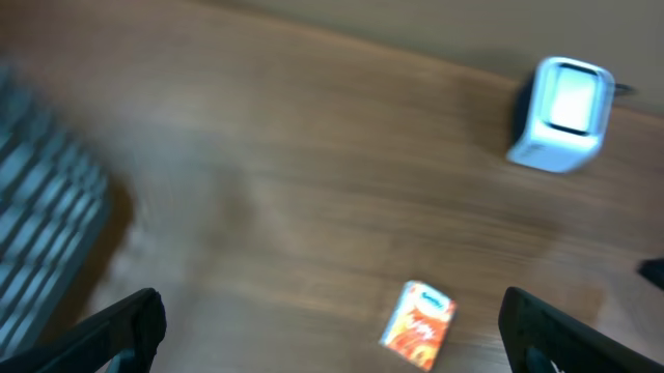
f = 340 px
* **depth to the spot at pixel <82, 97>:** 407 mm
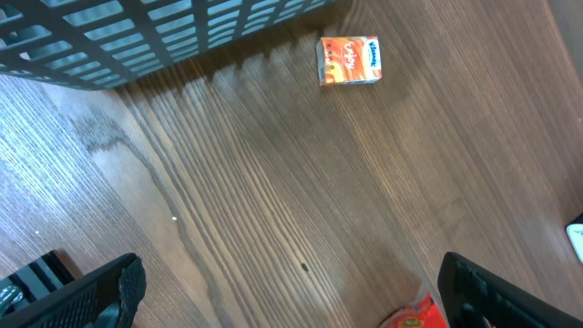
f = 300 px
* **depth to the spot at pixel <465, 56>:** 415 mm
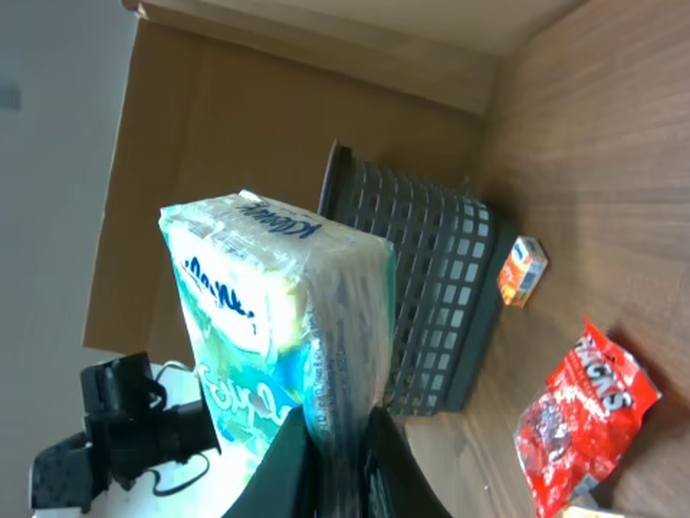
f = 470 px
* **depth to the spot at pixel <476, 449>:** 644 mm
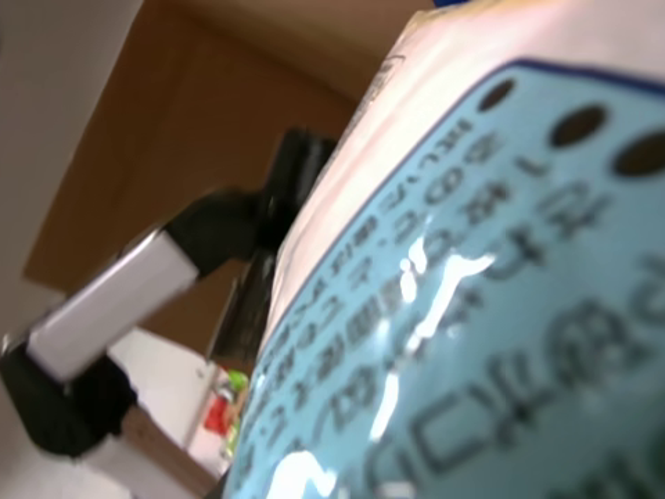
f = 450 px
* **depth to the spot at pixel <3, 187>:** 2221 mm
